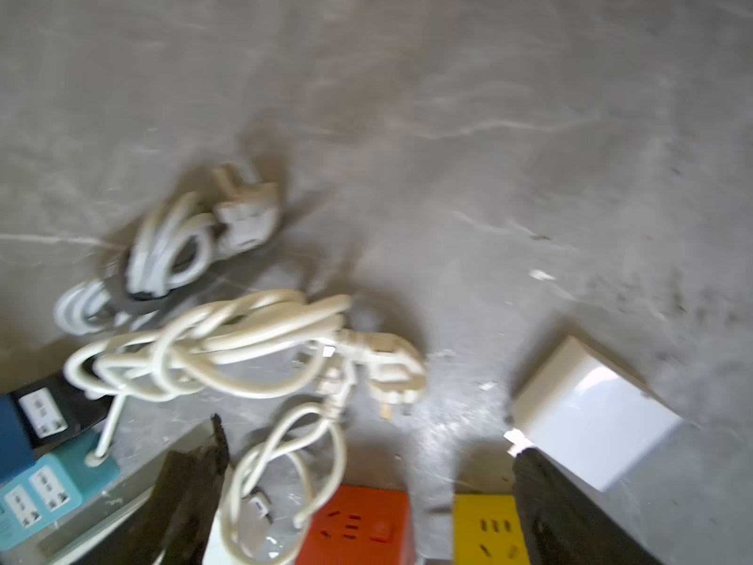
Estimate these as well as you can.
Looking through the wrist camera, the vertical separation between the gripper's forward line and the teal power strip near (54,487) is 17.2 cm down.
Measured left/right from the fingertips, the teal power strip near (54,487) sits 25.9 cm left.
The picture puts the teal power strip near (54,487) at a depth of 26.5 cm.
